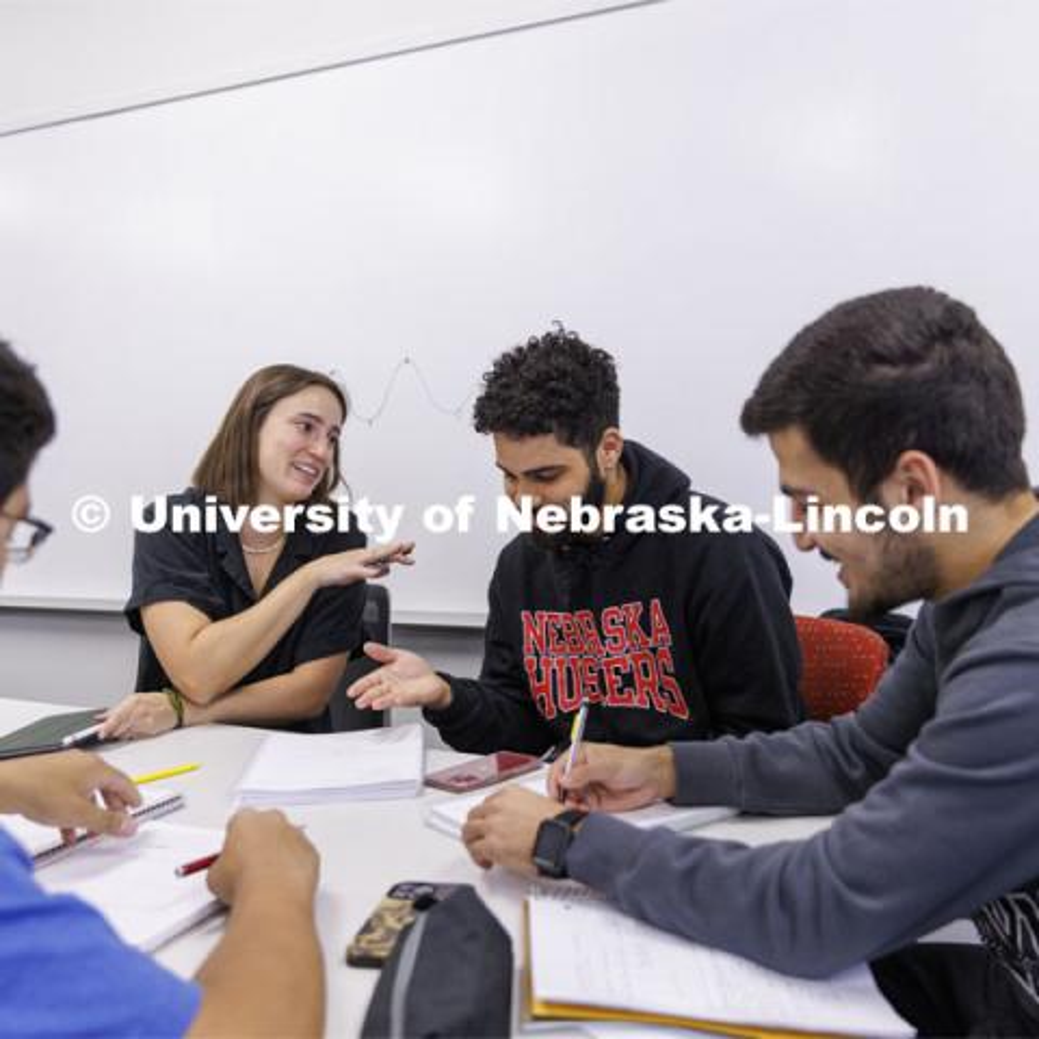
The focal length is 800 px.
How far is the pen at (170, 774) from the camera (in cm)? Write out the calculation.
Opposite edges: (133, 781), (199, 766)
True span across the line of sight ≈ 9.4 cm
Apparent span = √((199 − 133)² + (781 − 766)²) = 68 px
Distance from the camera = focal length × true span ÷ apparent span = 800 × 9.4 ÷ 68 = 110.6 cm
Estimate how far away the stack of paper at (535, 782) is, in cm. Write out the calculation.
Opposite edges: (427, 815), (729, 809)
True span across the line of sight ≈ 34.9 cm
Apparent span = √((729 − 427)² + (815 − 809)²) = 302 px
Distance from the camera = focal length × true span ÷ apparent span = 800 × 34.9 ÷ 302 = 92.5 cm
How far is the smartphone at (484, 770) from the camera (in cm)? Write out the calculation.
Opposite edges: (426, 787), (537, 756)
True span across the line of sight ≈ 15.8 cm
Apparent span = √((537 − 426)² + (787 − 756)²) = 115 px
Distance from the camera = focal length × true span ÷ apparent span = 800 × 15.8 ÷ 115 = 109.9 cm
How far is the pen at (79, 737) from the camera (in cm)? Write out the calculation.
Opposite edges: (62, 745), (99, 731)
True span across the line of sight ≈ 6.1 cm
Apparent span = √((99 − 62)² + (745 − 731)²) = 40 px
Distance from the camera = focal length × true span ÷ apparent span = 800 × 6.1 ÷ 40 = 122.0 cm
